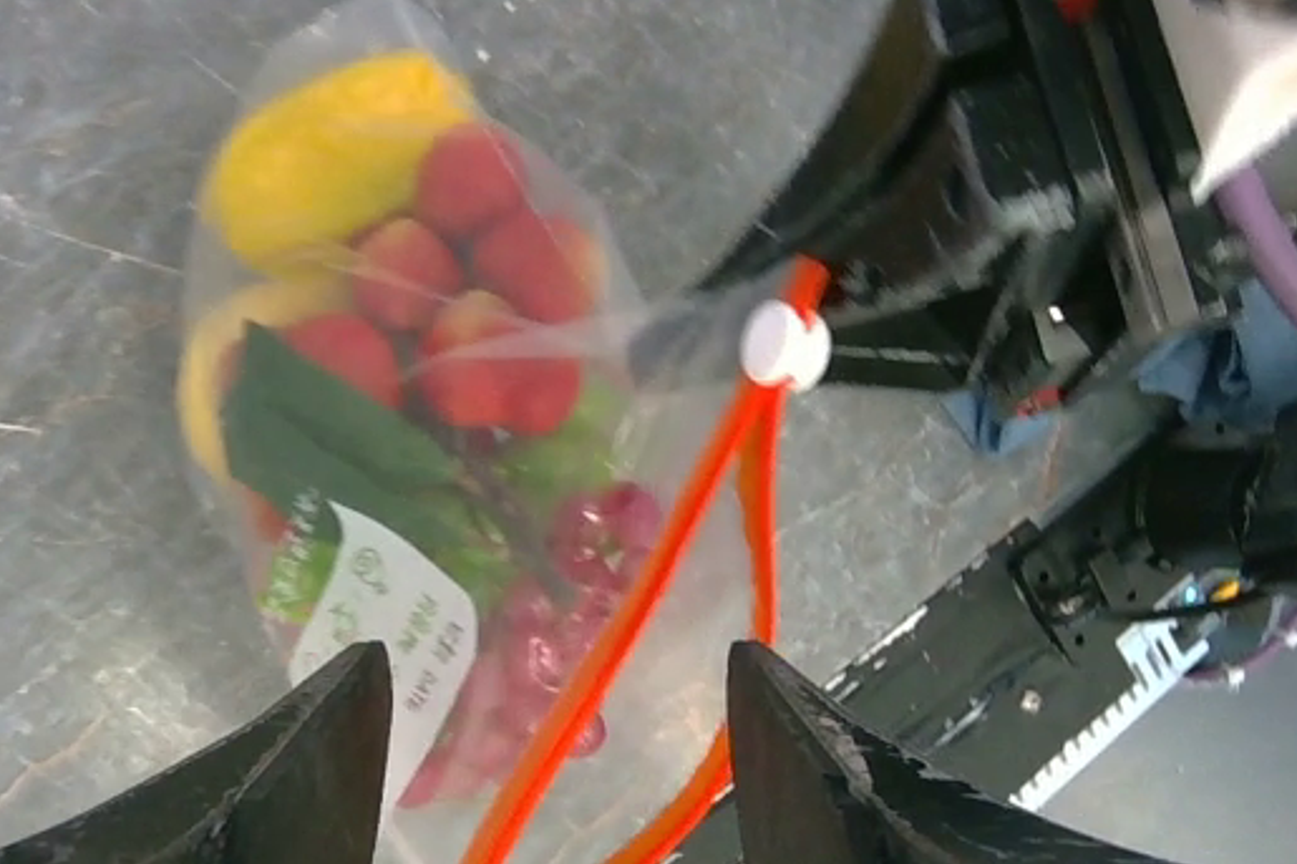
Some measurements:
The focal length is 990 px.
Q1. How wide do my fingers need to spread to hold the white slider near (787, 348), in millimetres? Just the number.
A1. 17

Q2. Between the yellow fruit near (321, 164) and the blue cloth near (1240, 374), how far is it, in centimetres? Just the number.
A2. 43.4

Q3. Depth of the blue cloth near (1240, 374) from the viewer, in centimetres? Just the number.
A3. 47.0

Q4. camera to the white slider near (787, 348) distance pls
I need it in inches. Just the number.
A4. 7.4

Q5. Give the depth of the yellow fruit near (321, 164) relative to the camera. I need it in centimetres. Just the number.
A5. 33.1

